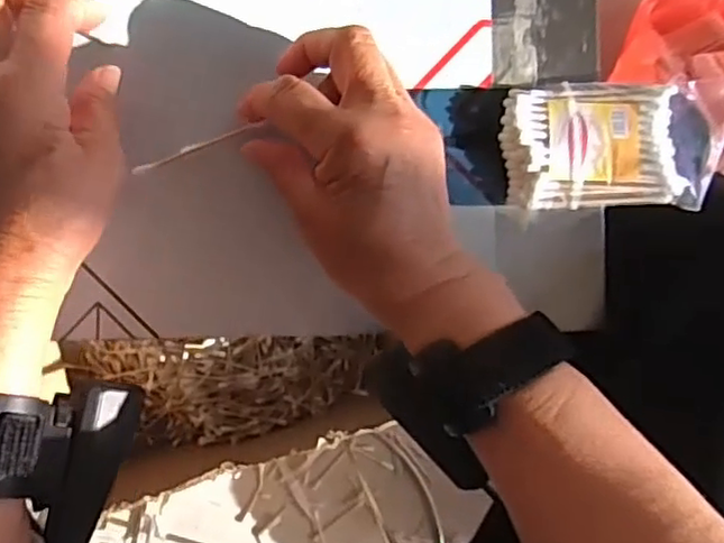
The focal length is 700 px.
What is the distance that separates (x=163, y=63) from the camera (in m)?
0.35

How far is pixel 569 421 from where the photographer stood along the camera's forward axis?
0.944 feet

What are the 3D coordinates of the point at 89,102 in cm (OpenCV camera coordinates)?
(-11.8, -7.3, 28.4)

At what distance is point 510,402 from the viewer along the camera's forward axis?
0.29 m

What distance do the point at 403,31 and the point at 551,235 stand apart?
0.13 metres

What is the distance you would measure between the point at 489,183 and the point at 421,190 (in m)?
0.08

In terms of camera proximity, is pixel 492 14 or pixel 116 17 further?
pixel 492 14

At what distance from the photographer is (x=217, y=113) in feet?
1.21

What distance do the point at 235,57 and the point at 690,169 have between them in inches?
9.29

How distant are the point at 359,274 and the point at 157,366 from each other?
474mm

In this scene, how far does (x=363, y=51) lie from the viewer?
30.1 cm

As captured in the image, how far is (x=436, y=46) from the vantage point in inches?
14.16

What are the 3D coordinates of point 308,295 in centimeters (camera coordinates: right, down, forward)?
(-3.0, 1.2, 37.5)

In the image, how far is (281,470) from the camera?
32.27 inches

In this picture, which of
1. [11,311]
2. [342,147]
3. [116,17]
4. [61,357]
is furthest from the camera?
[61,357]

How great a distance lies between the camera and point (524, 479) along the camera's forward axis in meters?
0.28

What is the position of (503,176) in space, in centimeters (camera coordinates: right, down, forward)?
(7.1, -5.0, 37.1)

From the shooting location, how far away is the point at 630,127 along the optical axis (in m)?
0.36

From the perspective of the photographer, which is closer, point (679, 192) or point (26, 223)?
point (26, 223)

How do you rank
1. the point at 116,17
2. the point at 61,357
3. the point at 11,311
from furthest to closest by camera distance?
the point at 61,357 > the point at 116,17 > the point at 11,311

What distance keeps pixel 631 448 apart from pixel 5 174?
0.848 feet

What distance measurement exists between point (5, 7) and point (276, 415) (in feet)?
1.77
